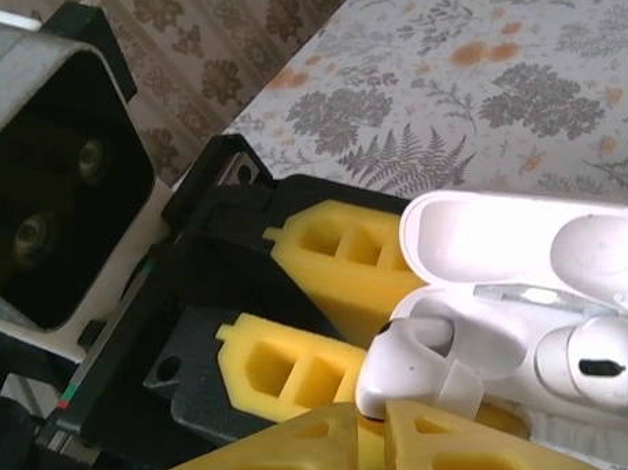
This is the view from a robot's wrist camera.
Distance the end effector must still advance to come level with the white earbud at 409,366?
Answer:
About 0.6 cm
